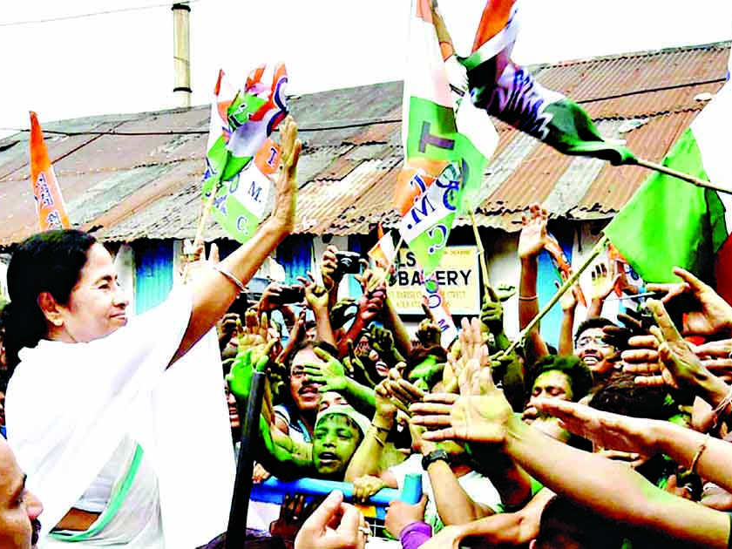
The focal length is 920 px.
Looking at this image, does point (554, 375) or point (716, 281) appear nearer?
point (716, 281)

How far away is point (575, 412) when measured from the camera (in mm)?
1867

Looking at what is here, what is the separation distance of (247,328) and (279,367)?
422 millimetres

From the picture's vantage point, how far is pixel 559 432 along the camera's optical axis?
275cm

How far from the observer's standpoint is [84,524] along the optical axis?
7.59 feet

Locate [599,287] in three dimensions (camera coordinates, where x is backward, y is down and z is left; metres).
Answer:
(-5.23, 0.07, -1.32)

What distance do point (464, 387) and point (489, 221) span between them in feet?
23.5

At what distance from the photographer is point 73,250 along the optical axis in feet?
7.79

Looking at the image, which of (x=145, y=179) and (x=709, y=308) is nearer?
(x=709, y=308)

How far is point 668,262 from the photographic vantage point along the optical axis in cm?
263

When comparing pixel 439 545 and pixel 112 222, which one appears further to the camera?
pixel 112 222

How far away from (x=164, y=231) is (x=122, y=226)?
2.97ft

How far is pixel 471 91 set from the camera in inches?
97.7

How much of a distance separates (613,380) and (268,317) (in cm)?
216

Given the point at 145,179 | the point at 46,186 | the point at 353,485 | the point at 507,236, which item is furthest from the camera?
the point at 145,179

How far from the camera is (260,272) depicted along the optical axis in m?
10.9

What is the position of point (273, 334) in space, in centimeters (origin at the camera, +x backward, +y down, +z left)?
(-419, 27, 42)

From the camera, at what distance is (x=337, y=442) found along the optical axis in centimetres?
345

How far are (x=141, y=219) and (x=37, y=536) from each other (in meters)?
11.1

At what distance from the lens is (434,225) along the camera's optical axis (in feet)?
14.2

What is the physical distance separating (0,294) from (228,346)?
1940 mm

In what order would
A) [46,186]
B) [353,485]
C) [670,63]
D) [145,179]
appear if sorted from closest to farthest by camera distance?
[353,485] → [46,186] → [670,63] → [145,179]

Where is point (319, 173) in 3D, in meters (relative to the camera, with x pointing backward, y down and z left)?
(-11.98, -1.31, 0.61)
